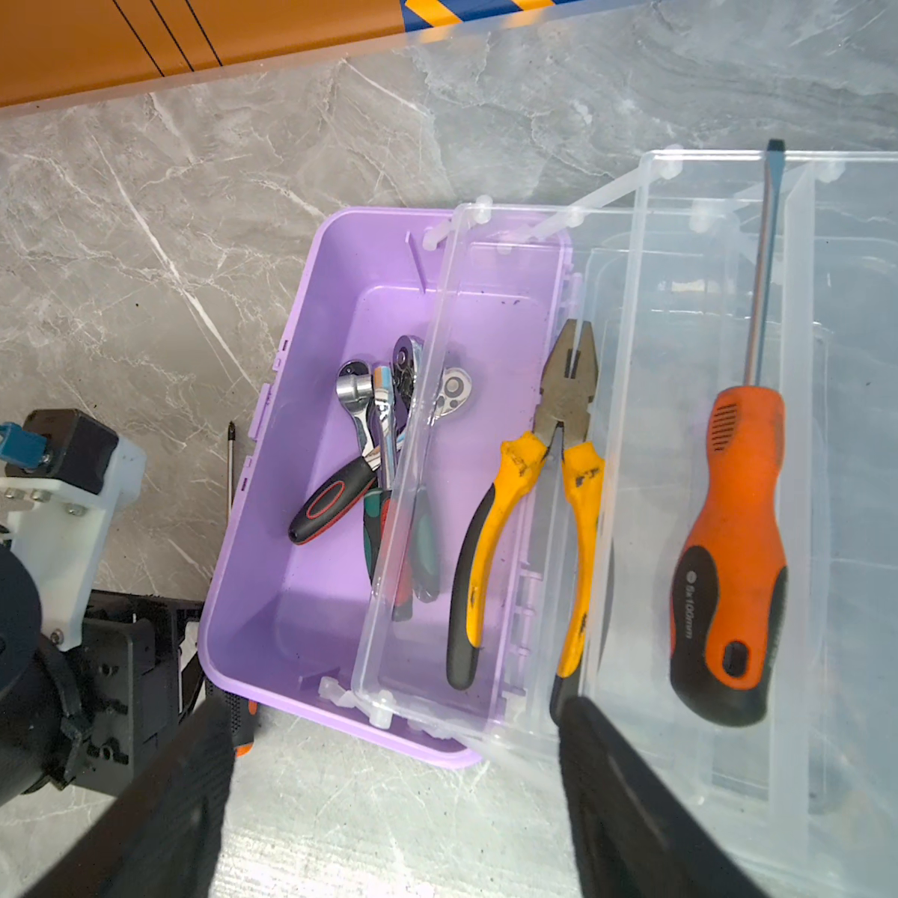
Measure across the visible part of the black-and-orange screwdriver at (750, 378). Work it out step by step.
Real span ≈ 20.1 cm
Edges: (714, 722), (775, 140)
Span in the image = √((775 - 714)² + (722 - 140)²) = 585 px
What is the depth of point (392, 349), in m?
0.362
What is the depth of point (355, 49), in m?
0.470
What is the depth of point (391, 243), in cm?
33.4
